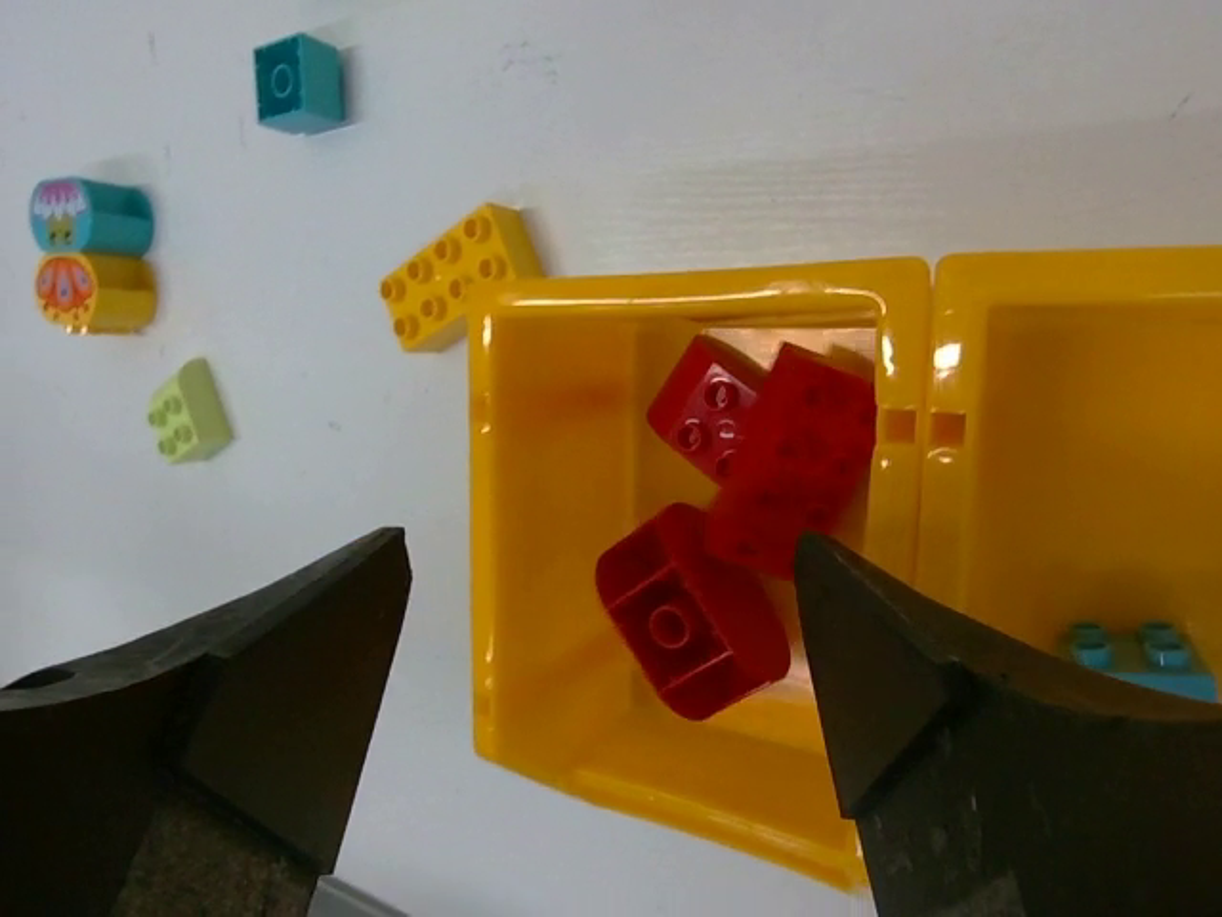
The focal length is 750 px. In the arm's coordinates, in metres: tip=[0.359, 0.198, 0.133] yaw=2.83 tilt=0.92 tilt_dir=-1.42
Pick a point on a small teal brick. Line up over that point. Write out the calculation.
Small teal brick: pixel (298, 67)
Going straight down, the gripper lands at: (746, 501)
Error right in the image ≈ -0.199 m
Error up in the image ≈ 0.166 m
Image right, in the arm's axes = (cos(yaw), sin(yaw)) = (cos(2.83), sin(2.83)) = (-0.952, 0.307)
Image up, in the arm's axes = (-sin(yaw), cos(yaw)) = (-0.307, -0.952)
Move = error right * image right + error up * image up = -0.199 * (-0.952, 0.307) + 0.166 * (-0.307, -0.952) = (0.138, -0.219) m
New position = tip + move = (0.359, 0.198) + (0.138, -0.219) = (0.497, -0.021) m
Distance to move = sqrt(0.138^2 + (-0.219)^2) = 0.259 m
Lined up before moving (within 0.02 m)? 0.259 >= 0.02, so no
